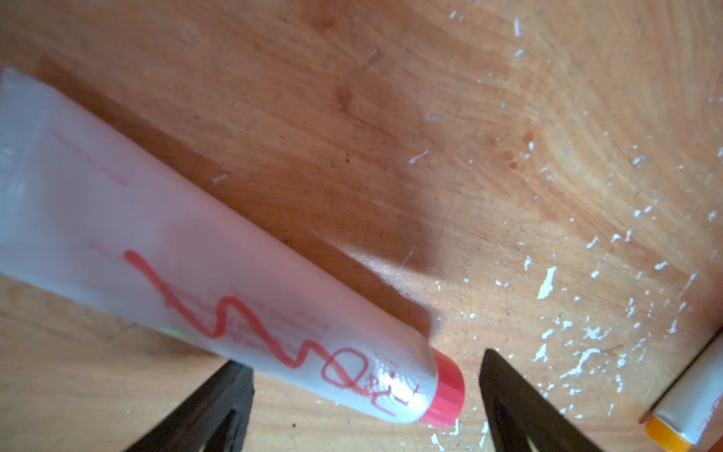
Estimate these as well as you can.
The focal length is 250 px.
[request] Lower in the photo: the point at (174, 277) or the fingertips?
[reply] The fingertips.
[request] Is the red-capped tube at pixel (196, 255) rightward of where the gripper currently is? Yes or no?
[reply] No.
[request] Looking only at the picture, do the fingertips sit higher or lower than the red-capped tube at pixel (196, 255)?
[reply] Lower.
